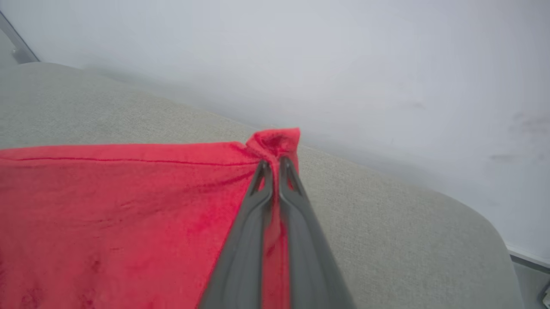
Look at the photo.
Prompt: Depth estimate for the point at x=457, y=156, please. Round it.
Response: About 44 centimetres

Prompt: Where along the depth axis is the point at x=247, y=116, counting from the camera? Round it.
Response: About 57 centimetres

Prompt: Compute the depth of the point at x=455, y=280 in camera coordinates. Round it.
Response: About 27 centimetres

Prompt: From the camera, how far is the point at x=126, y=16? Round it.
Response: About 47 centimetres

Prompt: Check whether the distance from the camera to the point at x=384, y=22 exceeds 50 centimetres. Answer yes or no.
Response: No

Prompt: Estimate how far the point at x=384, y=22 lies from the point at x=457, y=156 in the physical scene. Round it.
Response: About 33 centimetres

